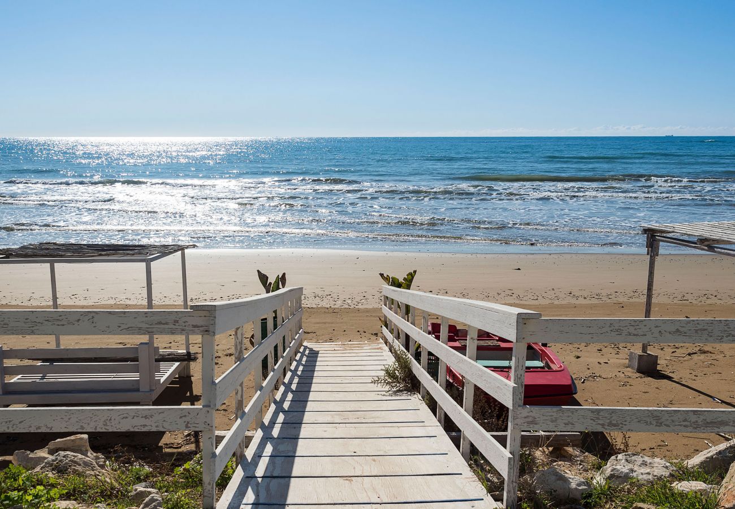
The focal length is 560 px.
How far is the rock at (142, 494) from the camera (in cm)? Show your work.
Opposite edges: (130, 500), (153, 488)
True span ≈ 15.1 cm
Span in pixels = √((153 - 130)² + (500 - 488)²) = 26 px
Depth = focal length × true span / span in pixels = 560 × 15.1 / 26 = 325.2 cm
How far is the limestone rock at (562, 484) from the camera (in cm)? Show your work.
Opposite edges: (534, 474), (585, 494)
True span ≈ 31.4 cm
Span in pixels = √((585 - 534)² + (494 - 474)²) = 55 px
Depth = focal length × true span / span in pixels = 560 × 31.4 / 55 = 319.7 cm
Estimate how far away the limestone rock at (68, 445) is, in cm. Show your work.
Opposite edges: (46, 448), (90, 448)
True span ≈ 34.7 cm
Span in pixels = 90 - 46 = 44 px
Depth = focal length × true span / span in pixels = 560 × 34.7 / 44 = 441.6 cm
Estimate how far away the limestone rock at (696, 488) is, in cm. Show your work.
Opposite edges: (671, 485), (716, 490)
True span ≈ 25.9 cm
Span in pixels = √((716 - 671)² + (490 - 485)²) = 45 px
Depth = focal length × true span / span in pixels = 560 × 25.9 / 45 = 322.3 cm
